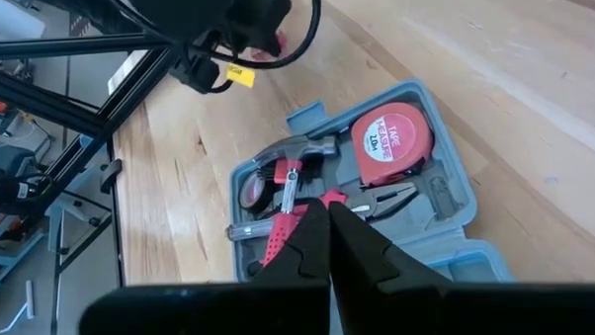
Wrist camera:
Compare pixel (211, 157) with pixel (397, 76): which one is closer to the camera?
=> pixel (397, 76)
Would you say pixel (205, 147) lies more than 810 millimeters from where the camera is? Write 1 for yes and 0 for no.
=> 0
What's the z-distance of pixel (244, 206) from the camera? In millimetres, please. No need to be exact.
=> 302
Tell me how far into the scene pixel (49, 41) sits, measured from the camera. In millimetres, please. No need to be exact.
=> 467
